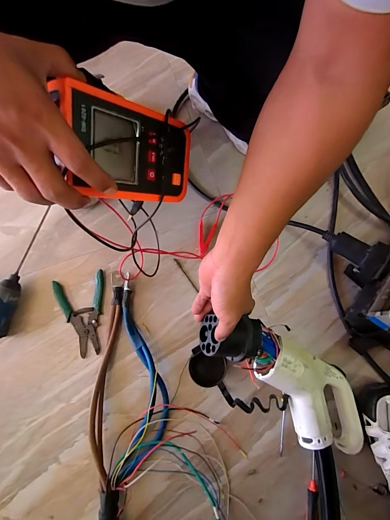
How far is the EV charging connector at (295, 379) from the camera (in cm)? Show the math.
Edges: (208, 314), (357, 454)
Physical size ≈ 34.0 cm
Size in the image = √((357 - 208)² + (454 - 314)²) = 204 px
Focal length ≈ 280 px
Depth = focal length × physical size / size in the image = 280 × 34.0 / 204 = 46.7 cm
